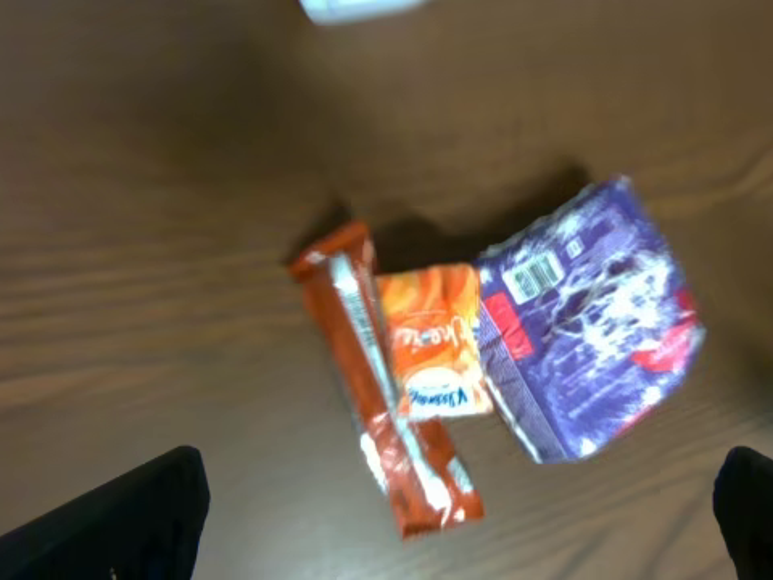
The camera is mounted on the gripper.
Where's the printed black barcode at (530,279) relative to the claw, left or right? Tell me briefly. Right, no doubt.
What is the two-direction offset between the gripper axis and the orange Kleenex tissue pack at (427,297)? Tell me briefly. You'd move 0.6 inches left and 1.7 inches down.
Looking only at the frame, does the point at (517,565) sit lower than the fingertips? Yes.
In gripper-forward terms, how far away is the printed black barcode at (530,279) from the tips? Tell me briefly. Roughly 7.1 inches ahead of the tips.
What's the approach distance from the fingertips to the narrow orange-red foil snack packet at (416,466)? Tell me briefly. Around 5.3 inches forward.
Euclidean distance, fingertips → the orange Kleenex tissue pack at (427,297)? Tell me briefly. Something like 6.4 inches.
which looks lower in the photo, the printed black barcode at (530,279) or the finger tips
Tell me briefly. In the photo, the finger tips appear lower than the printed black barcode at (530,279).
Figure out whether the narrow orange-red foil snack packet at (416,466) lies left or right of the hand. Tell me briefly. My answer: left.
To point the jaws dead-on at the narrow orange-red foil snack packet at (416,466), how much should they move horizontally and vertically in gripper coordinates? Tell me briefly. It's 0.8 inches left and 5.2 inches down.
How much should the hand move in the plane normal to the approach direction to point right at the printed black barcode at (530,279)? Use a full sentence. It's 1.5 inches right and 1.8 inches down in the gripper's frame.
